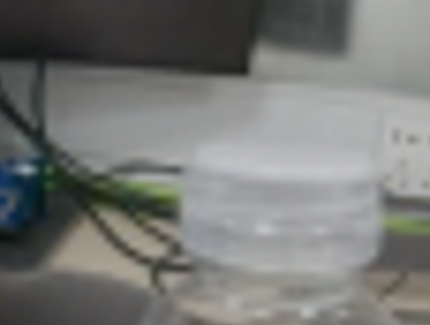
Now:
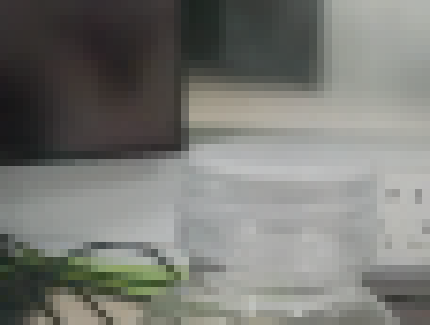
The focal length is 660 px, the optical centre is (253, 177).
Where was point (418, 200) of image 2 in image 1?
out of view
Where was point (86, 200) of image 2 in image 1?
[134, 124]
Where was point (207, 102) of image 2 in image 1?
[257, 46]
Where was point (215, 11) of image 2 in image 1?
out of view
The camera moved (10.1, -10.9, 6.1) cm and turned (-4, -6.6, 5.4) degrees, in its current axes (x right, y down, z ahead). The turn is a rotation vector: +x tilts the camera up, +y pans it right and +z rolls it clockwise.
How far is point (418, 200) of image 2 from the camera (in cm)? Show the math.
In image 1: out of view, so can't triangulate
Estimated depth ≈ 53.5 cm
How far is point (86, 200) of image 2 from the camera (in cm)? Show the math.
In image 1: (134, 124)
Lens distortion: small
With the camera's turn undone = (134, 124) rotated by (4, 6.6, -5.4) degrees = (204, 86)
Disparity in x = 204 - 86 = 118 px
Pixels from centre = 204 - 253 = -49 px
Depth = (focal length * move right - pixels from centre * move ahead) / disparity = (660 * 10.1 - (-49) * 6.1) / 118 = (6666 - (-298.9)) / 118 = 6964.9 / 118 = 59.0 cm
